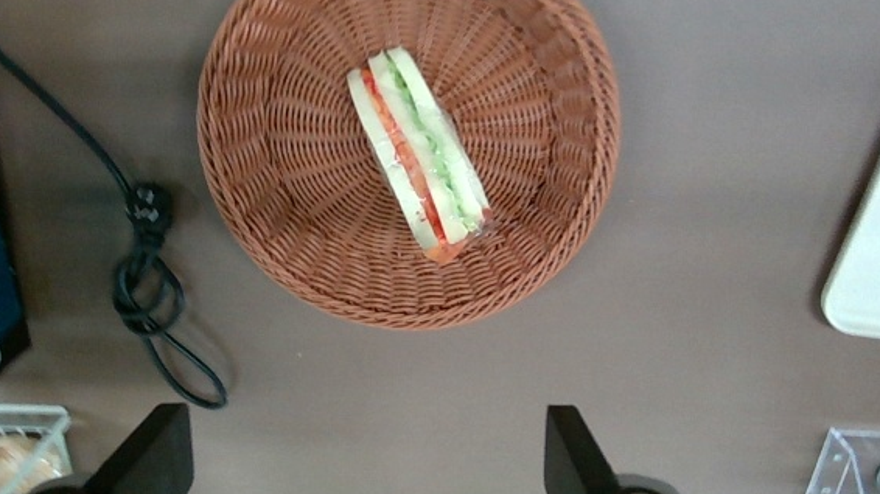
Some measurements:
Lining up the fingers on the sandwich seen at (417, 153) means moving them 1 cm right and 6 cm up.
You point straight at the basket seen at (266, 118) after moving 10 cm left and 8 cm up.
Measured from the camera, the basket seen at (266, 118) is 46 cm away.
The axial distance from the jaws to the sandwich seen at (417, 153) is 23 cm.
